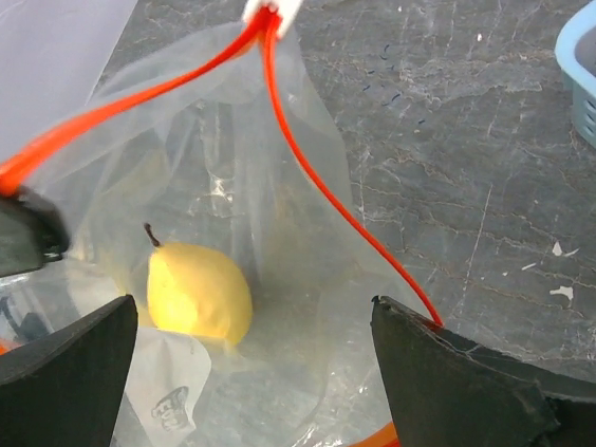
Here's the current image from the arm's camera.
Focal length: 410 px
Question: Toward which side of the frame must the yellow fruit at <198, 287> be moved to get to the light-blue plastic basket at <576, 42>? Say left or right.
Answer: Right

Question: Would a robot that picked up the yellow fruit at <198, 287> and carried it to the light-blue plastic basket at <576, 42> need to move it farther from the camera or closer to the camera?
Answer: Closer

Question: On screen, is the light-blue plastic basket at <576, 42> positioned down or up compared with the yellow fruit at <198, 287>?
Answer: Up

